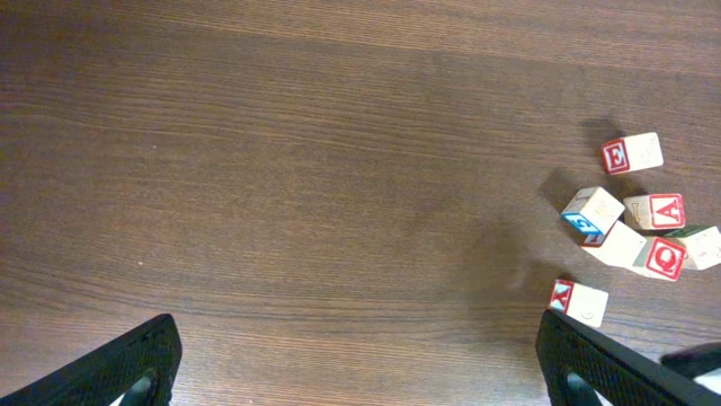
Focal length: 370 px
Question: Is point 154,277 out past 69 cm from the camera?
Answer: no

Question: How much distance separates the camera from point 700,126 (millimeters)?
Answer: 355

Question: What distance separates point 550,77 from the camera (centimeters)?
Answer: 35.5

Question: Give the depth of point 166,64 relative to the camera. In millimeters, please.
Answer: 348

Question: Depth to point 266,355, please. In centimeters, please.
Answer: 32.6

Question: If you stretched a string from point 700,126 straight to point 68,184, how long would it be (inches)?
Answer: 23.9

